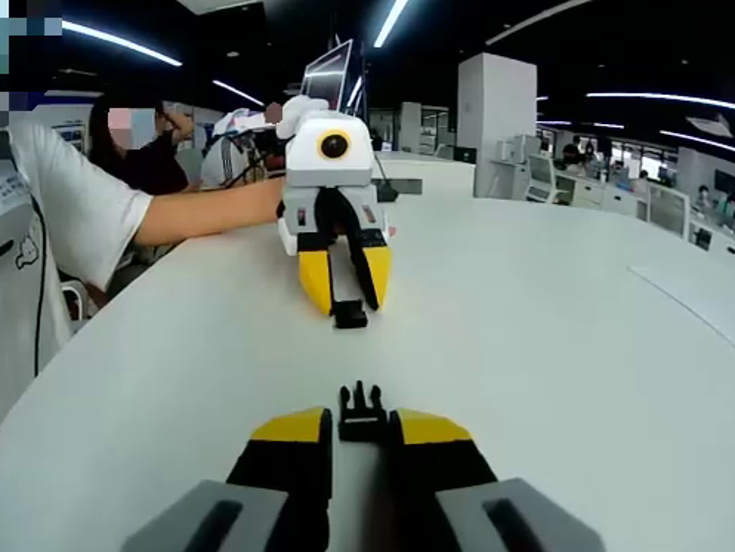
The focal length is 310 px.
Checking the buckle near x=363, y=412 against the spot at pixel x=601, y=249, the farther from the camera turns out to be the spot at pixel x=601, y=249.
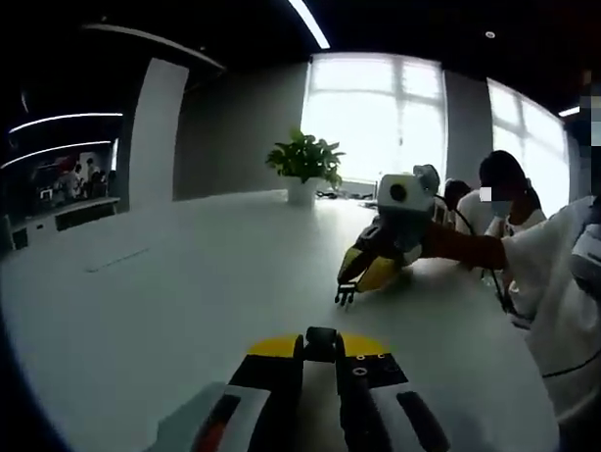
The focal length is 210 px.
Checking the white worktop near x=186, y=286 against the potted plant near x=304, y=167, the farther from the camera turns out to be the potted plant.
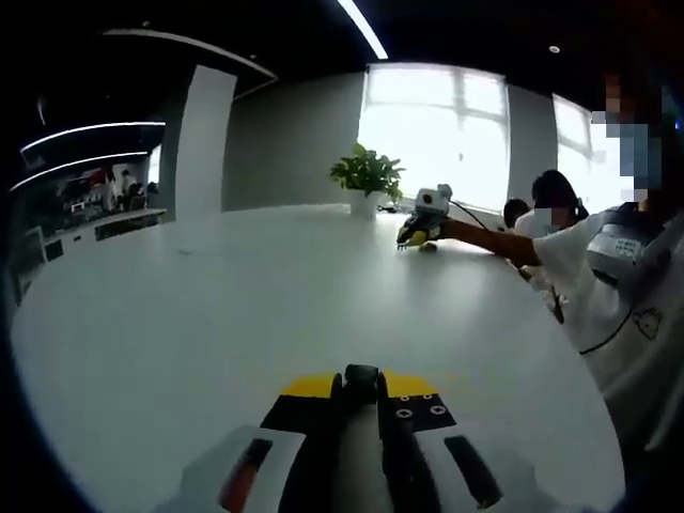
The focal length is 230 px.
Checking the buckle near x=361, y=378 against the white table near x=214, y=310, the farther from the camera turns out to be the white table.
